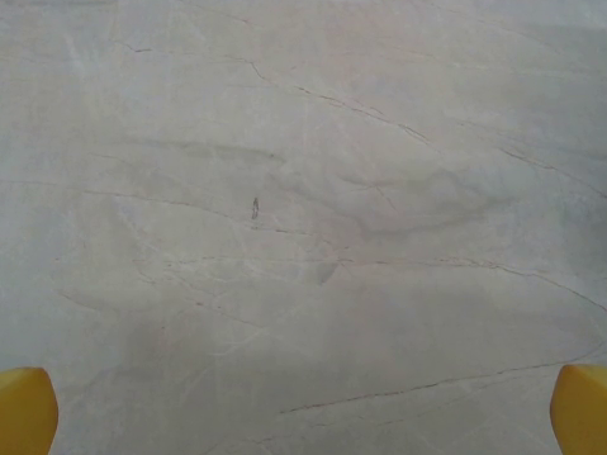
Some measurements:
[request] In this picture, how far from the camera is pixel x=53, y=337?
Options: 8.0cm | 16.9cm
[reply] 16.9cm
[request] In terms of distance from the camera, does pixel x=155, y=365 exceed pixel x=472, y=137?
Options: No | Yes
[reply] No
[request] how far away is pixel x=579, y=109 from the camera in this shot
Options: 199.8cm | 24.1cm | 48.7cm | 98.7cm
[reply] 24.1cm
